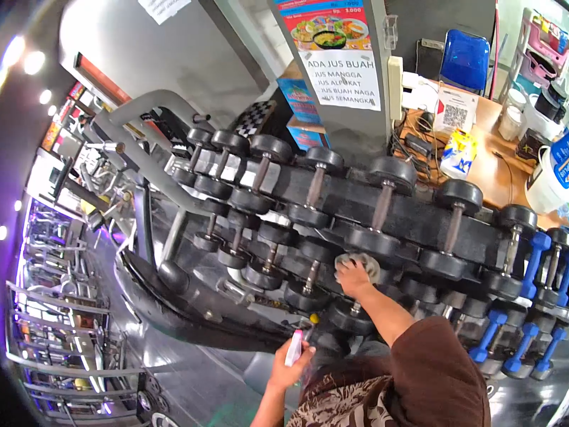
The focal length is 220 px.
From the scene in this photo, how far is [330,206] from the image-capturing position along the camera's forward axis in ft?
2.241

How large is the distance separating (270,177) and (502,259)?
0.818m

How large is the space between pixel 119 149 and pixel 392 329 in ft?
3.431

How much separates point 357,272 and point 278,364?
367mm

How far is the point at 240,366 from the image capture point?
145.7cm

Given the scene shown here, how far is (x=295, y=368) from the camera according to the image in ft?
1.257

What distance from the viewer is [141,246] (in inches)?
71.71

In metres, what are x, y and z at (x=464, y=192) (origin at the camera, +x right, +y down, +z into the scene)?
(0.439, -0.055, 0.406)

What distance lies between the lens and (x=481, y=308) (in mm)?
468

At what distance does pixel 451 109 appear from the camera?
540 mm

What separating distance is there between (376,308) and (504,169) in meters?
0.718

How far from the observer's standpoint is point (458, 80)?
1047 mm

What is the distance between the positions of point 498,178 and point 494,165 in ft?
0.178

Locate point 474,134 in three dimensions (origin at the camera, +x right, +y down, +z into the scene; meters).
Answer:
(0.732, -0.323, 0.579)

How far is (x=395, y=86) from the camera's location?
0.540m

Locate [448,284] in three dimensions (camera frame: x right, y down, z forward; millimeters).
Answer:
(518, 231, 530)

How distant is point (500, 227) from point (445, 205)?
21.9cm

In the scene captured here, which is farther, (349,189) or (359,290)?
(349,189)

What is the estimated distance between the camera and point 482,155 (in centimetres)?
54.2
